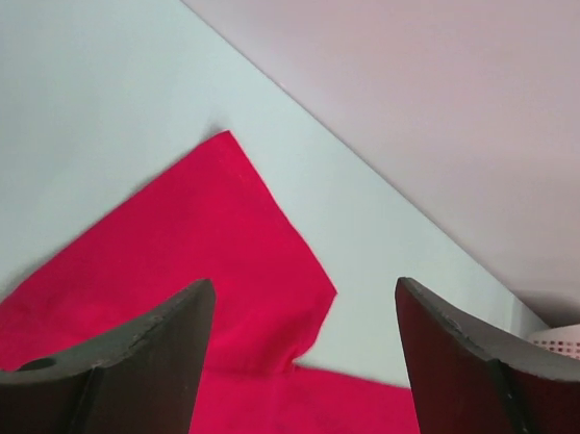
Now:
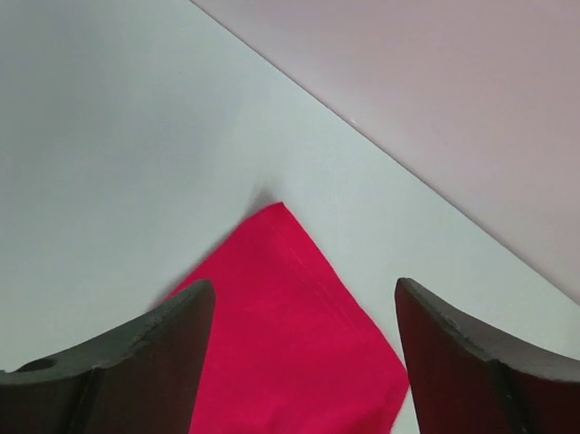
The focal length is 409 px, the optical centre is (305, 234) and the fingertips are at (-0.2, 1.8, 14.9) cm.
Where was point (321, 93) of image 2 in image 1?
[255, 56]
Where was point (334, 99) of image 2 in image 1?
[265, 62]
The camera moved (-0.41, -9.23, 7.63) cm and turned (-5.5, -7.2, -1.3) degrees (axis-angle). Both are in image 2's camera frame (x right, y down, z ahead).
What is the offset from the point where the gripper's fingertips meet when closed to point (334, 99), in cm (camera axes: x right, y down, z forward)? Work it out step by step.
Match in image 1: (265, 62)
Lens distortion: small
Corrected for the turn = (265, 62) rotated by (5.5, 7.2, 1.3) degrees = (320, 14)
Parallax in y = 14 − 99 = -85 px
Pixels from centre = 14 − 234 = -220 px
Depth = (focal length × move down − pixels from centre × move ahead) ÷ parallax = (409 × (-9.23) − (-220) × 7.63) ÷ (-85) = (-3775.07 − (-1678.6)) ÷ (-85) = -2096.47 ÷ (-85) = 24.7 cm
Right of the camera = (x − centre x) × depth ÷ focal length = (334 − 305) × 24.7 ÷ 409 = 1.8 cm
Down from the camera = (y − centre y) × depth ÷ focal length = (99 − 234) × 24.7 ÷ 409 = -8.2 cm
Offset = (right, down, depth) − fingertips = (1.8, -8.2, 24.7) − (-0.2, 1.8, 14.9) = (2.0, -10.0, 9.8) cm
Is that point where the fingertips would close? no
